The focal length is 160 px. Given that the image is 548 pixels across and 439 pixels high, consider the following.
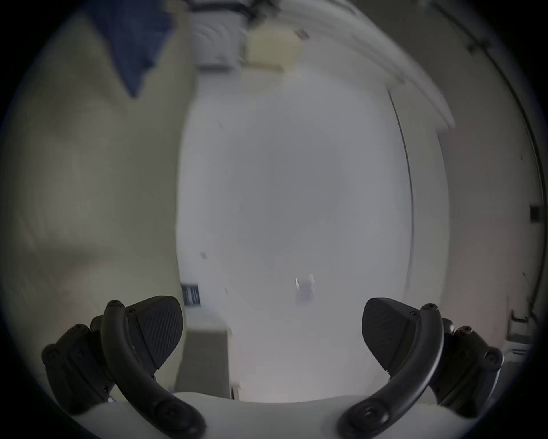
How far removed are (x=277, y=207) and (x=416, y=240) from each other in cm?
190.2

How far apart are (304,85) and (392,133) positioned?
53.26 inches

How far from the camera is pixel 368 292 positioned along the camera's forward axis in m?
1.50

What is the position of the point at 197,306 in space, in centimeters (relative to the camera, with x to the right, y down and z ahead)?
(-58.8, 66.7, 104.4)

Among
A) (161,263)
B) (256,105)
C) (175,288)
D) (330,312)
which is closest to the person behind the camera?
(161,263)

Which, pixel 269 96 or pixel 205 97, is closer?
pixel 205 97

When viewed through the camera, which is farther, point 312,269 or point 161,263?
point 312,269

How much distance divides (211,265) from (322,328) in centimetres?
121.6

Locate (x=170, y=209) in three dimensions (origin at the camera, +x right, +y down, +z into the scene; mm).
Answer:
(-654, -63, 886)

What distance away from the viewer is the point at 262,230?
46.95 inches

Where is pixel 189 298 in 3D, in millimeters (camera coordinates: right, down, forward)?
(-640, 595, 1030)

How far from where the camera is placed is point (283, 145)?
122.2 cm

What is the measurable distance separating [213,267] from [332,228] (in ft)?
3.37

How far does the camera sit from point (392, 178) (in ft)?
5.17

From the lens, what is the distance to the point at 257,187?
117.5 centimetres

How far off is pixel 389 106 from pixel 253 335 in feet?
10.88

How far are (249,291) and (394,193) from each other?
6.256 ft

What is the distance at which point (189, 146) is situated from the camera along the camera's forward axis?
3.288 feet

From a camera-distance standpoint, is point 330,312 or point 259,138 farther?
point 330,312

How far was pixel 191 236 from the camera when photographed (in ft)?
3.42

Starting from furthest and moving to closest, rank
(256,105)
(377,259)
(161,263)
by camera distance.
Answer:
(377,259) → (256,105) → (161,263)

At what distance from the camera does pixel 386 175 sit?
1.54m

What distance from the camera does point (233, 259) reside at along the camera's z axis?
1133 mm
